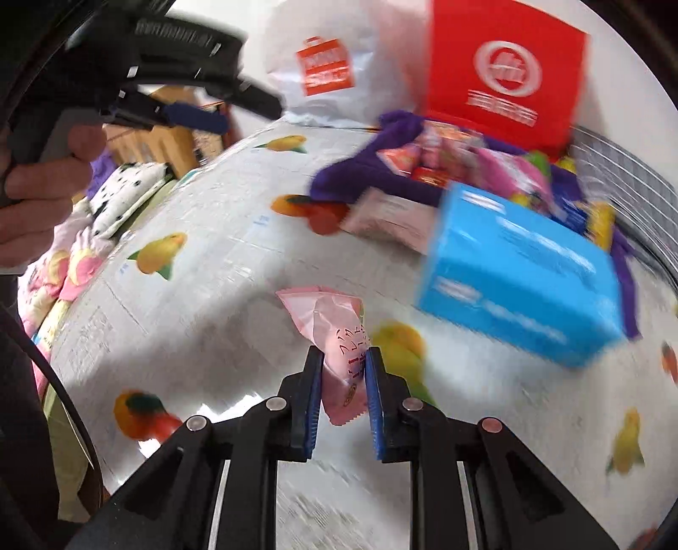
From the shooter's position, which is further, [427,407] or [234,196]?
[234,196]

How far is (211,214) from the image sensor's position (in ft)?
0.846

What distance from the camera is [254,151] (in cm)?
34.0

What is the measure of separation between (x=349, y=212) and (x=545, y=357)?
214mm

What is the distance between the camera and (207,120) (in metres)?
0.146

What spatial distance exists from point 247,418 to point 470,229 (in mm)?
151

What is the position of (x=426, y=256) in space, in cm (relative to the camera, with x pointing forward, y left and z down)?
(20.8, -6.8, -2.6)

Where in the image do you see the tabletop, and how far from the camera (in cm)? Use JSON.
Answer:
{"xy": [204, 271], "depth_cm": 20.9}

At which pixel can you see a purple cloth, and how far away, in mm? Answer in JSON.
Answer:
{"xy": [365, 169], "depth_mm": 228}

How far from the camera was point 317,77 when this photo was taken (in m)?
0.312

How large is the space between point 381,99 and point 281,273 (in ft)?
1.051

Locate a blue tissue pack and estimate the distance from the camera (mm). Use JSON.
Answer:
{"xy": [521, 279], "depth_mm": 124}

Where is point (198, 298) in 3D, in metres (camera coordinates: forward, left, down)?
(0.192, 0.122, 0.008)

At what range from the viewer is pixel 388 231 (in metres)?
0.210

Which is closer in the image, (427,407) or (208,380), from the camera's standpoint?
(427,407)

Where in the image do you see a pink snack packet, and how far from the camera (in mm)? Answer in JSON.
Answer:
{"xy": [341, 334], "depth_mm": 106}

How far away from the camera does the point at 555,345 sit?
13.7 cm

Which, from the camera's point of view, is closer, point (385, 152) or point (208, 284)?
point (208, 284)

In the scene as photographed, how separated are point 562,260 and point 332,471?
0.632 feet

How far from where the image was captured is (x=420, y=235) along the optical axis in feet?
0.654

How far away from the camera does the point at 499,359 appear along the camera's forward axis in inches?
6.04
